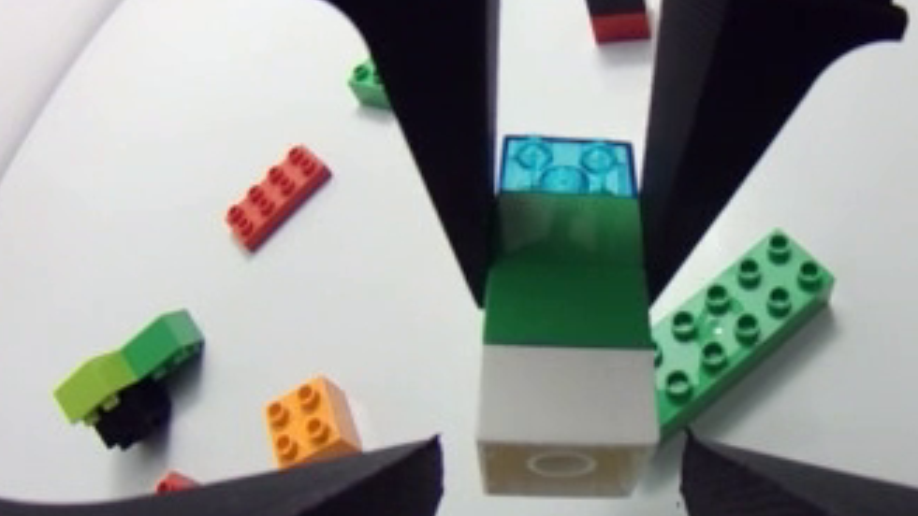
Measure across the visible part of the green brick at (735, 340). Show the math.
Actual size ≈ 3.3 cm
Endpoints: (698, 295), (757, 367)
Size in pixels = √((757 - 698)² + (367 - 295)²) = 93 px
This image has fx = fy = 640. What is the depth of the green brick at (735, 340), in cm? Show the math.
Depth = focal length × actual size / size in pixels = 640 × 3.3 / 93 = 22.7 cm
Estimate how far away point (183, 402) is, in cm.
28.2
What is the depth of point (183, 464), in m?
0.264
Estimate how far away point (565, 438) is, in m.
0.105
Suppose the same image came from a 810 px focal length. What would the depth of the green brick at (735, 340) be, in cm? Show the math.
Depth = focal length × actual size / size in pixels = 810 × 3.3 / 93 = 28.7 cm
